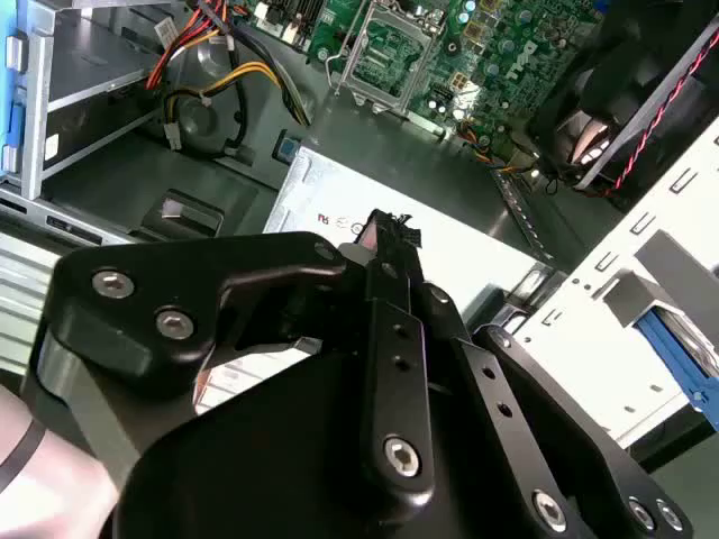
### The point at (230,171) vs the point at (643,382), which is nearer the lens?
point at (230,171)

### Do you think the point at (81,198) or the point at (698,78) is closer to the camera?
point at (698,78)

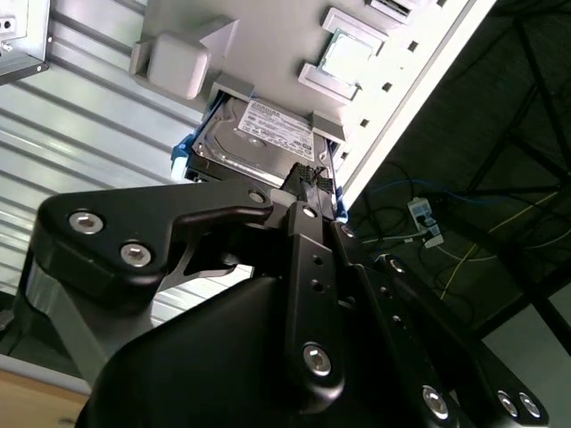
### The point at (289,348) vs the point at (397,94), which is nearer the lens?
point at (289,348)

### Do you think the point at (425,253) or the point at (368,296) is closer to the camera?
point at (368,296)

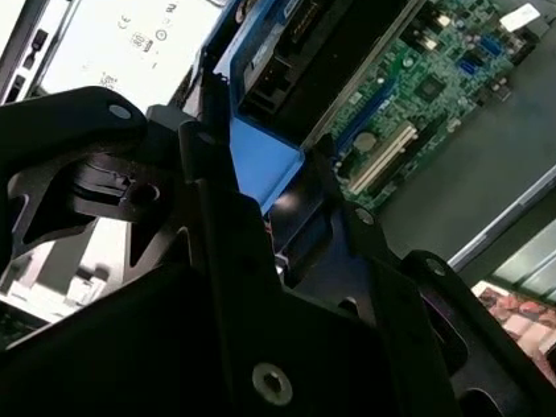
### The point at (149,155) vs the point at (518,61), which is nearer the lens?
point at (149,155)

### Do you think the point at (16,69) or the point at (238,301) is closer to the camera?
point at (238,301)

